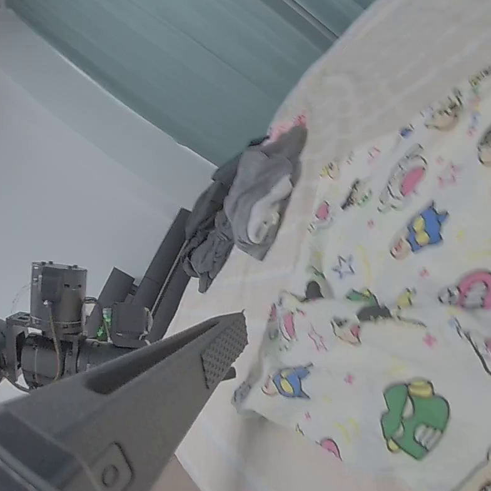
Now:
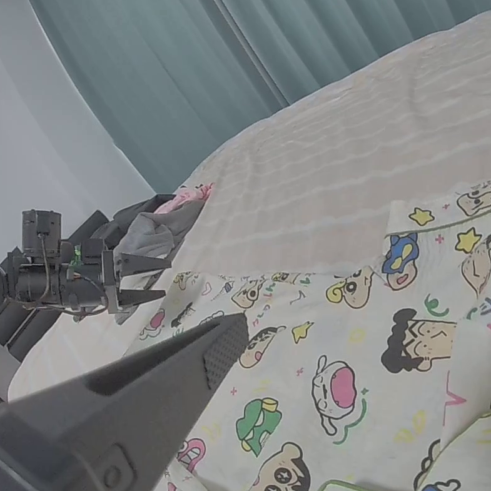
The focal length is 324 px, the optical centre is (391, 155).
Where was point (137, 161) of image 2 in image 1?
[200, 149]
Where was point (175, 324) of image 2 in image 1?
[346, 207]
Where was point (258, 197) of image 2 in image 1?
[373, 82]
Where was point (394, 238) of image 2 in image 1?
out of view
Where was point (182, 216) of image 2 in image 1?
[288, 142]
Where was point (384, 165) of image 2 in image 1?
out of view
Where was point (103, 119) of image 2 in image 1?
[160, 123]
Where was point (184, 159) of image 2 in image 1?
[250, 132]
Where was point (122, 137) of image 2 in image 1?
[184, 134]
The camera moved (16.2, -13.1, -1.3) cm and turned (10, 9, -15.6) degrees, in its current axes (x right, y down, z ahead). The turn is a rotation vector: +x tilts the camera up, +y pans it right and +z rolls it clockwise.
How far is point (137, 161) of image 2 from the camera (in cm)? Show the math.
In image 1: (200, 149)
Lens distortion: too large to triangulate
Estimated depth ~ 213.7 cm
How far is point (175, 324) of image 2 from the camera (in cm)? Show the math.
In image 1: (346, 207)
Lens distortion: too large to triangulate
Estimated depth ~ 35.6 cm
